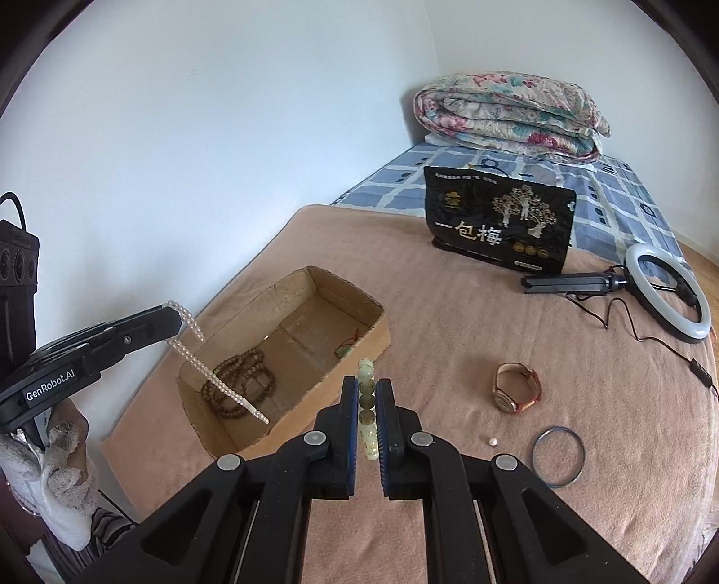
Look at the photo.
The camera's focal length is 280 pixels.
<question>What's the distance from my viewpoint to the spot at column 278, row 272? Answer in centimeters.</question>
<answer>51.8 cm.</answer>
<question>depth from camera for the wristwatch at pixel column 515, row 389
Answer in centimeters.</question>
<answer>27.5 cm.</answer>
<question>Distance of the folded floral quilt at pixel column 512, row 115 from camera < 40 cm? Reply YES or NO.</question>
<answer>NO.</answer>
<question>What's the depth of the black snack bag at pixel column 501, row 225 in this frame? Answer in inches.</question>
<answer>14.2 in.</answer>
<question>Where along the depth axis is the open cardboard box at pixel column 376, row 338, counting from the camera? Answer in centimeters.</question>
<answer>31.8 cm.</answer>
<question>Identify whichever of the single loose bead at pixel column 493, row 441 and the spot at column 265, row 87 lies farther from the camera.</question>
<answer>The spot at column 265, row 87.</answer>
